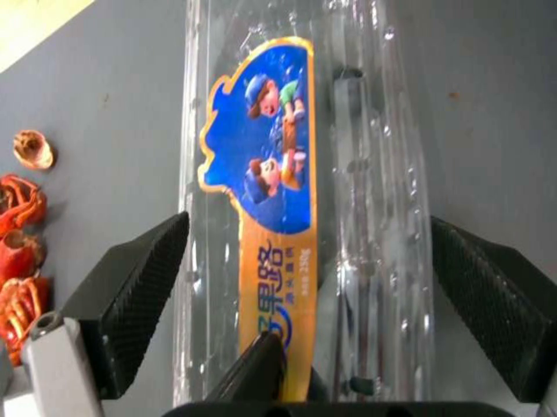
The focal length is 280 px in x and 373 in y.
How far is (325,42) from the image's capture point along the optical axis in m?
0.165

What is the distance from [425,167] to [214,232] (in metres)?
0.115

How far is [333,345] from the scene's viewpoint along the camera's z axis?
0.125 metres

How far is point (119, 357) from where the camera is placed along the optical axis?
0.073 m

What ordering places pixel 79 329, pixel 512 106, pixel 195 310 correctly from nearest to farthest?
pixel 79 329 → pixel 512 106 → pixel 195 310

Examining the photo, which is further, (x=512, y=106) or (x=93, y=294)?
(x=512, y=106)

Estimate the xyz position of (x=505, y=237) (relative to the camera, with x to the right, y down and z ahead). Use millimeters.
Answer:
(93, 9, 116)

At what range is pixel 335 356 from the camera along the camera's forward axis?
0.124 metres

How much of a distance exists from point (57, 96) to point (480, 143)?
0.358m

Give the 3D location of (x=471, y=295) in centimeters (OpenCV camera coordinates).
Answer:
(6.2, 2.1, 9.1)

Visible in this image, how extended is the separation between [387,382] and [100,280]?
0.113 m

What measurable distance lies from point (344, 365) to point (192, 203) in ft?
0.368

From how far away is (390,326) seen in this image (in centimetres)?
12.4

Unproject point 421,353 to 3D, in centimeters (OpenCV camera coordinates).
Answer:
(6.0, 4.7, 11.9)

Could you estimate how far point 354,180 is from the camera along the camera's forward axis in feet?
0.466

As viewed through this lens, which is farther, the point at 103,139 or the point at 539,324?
the point at 103,139

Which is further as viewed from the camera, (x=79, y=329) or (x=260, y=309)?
(x=260, y=309)

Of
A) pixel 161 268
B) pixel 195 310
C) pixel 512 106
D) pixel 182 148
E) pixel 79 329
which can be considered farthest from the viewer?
pixel 182 148

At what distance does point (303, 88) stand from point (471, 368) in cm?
12.3

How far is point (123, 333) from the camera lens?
7.5 centimetres

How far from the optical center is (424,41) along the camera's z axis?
148 millimetres

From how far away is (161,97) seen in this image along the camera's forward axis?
21.8cm

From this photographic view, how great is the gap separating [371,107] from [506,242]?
0.249 feet
